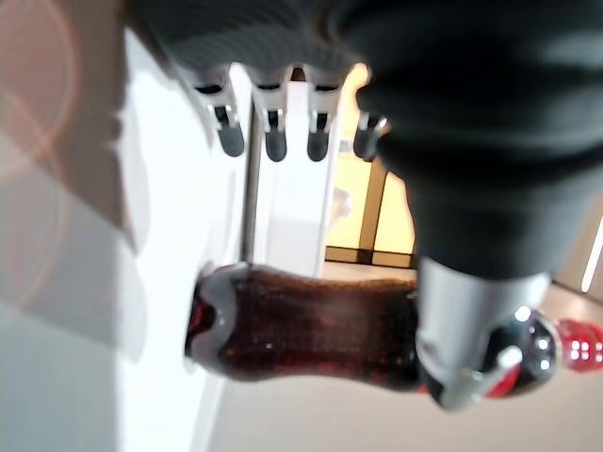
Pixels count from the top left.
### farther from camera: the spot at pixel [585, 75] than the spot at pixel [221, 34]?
no

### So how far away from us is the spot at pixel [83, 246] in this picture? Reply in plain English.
It's roughly 6.2 centimetres from the lens.

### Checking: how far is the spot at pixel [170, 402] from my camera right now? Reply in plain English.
15.3 centimetres or so.

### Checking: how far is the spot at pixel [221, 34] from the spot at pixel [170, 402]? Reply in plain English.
My estimate is 16.4 centimetres.

